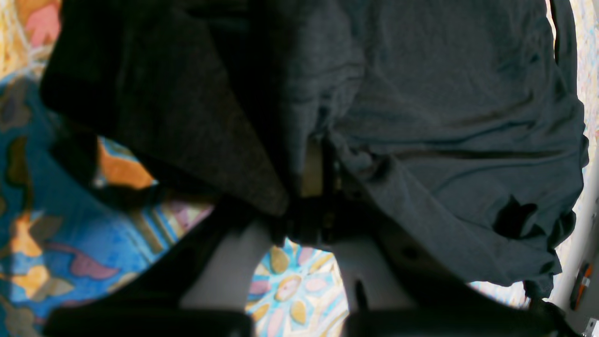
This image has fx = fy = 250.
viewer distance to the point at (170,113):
8 cm.
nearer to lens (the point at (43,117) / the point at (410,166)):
The point at (43,117).
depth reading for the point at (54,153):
8 cm.
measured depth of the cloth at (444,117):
19 cm.
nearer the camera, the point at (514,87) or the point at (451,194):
The point at (451,194).
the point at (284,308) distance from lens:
14 cm.
